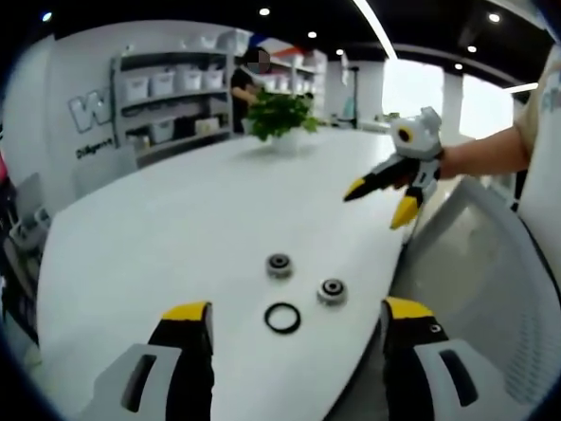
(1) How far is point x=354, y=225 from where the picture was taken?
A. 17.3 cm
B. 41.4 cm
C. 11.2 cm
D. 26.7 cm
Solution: B
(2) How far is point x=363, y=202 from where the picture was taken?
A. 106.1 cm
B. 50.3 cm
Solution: B
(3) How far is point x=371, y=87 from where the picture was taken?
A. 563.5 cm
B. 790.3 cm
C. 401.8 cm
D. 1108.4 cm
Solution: C
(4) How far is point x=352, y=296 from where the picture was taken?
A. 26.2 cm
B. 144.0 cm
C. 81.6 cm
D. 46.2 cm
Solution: A
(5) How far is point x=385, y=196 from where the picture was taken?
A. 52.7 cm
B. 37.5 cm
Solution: A
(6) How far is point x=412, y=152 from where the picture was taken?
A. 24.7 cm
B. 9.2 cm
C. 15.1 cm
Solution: A
